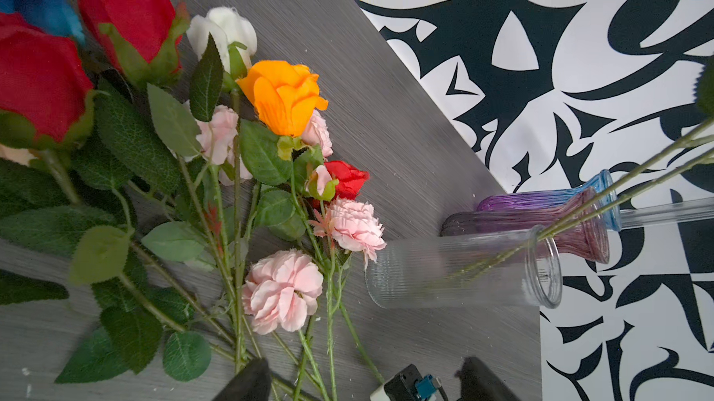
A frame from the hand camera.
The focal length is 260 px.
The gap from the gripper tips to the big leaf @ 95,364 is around 19.4 centimeters.
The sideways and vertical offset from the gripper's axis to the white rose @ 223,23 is 11.0 centimeters to the left and 12.9 centimeters up.
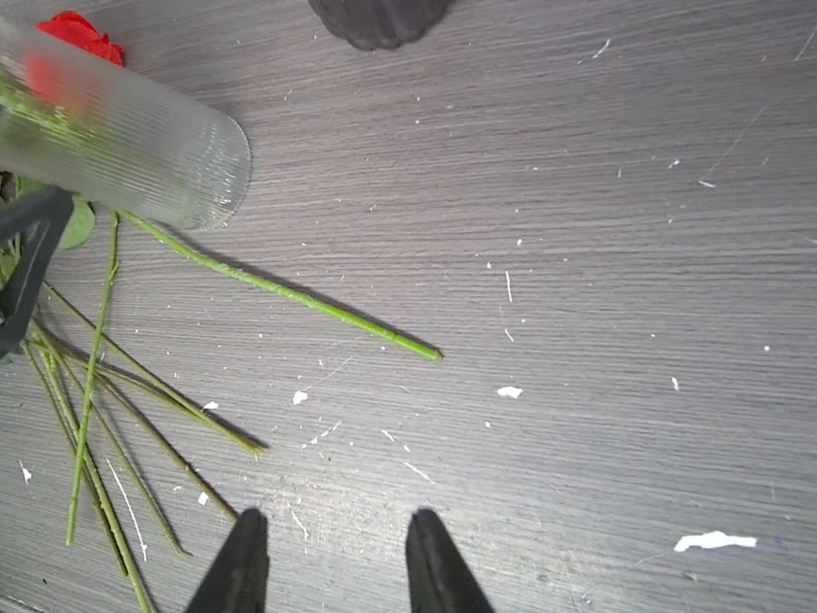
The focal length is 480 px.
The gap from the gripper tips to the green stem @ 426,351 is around 20.9 centimeters.
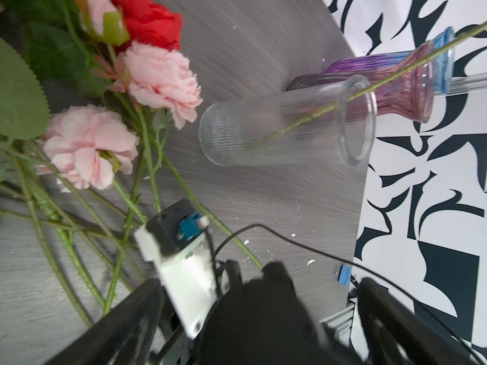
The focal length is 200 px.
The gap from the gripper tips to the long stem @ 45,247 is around 21.2 centimeters.
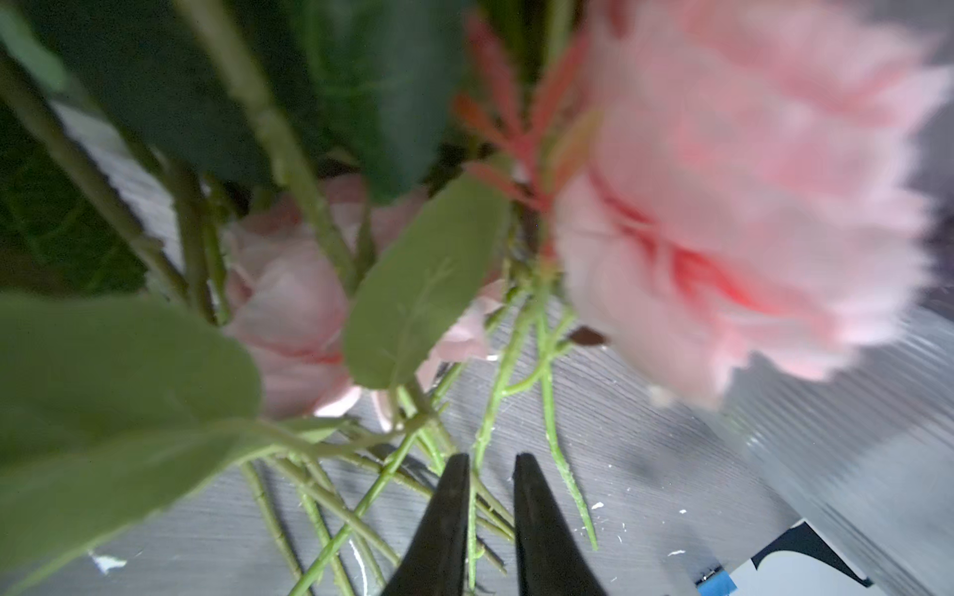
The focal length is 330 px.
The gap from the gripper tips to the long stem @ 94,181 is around 12.1 centimeters.
